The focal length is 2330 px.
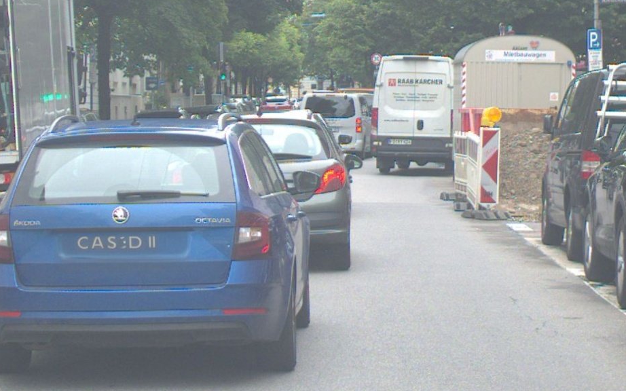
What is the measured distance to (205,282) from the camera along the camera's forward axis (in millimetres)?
12101

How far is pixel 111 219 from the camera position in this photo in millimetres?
12036

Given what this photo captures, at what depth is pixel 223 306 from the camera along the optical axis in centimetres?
1199

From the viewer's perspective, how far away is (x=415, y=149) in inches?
2028

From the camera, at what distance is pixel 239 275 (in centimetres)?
1209

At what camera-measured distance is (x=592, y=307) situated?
17685mm

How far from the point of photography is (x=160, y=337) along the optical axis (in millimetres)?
12059

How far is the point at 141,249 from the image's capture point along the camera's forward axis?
39.7 ft

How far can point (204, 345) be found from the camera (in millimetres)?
12115
